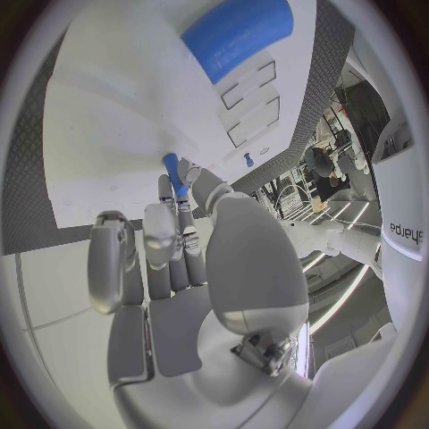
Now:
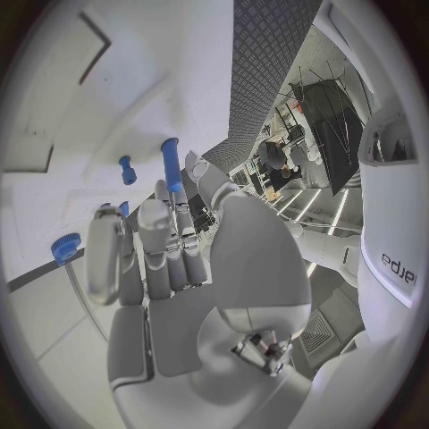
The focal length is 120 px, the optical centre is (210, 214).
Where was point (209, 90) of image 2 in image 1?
[287, 124]
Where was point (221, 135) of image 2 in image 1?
[285, 145]
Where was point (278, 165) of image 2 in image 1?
[325, 173]
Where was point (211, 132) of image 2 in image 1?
[281, 144]
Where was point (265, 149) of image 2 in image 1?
[312, 155]
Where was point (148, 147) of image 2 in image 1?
[256, 149]
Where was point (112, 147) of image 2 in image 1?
[246, 145]
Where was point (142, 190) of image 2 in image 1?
[235, 176]
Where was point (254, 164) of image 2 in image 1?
[300, 171]
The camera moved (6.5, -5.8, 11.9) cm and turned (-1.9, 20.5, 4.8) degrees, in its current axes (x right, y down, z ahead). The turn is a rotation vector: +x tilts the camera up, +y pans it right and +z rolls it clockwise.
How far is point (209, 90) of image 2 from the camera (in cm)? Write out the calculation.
Match in image 1: (287, 124)
Lens distortion: too large to triangulate
Depth: about 9.1 cm
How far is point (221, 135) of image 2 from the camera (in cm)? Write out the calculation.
Match in image 1: (285, 145)
Lens distortion: too large to triangulate
Depth: about 19.1 cm
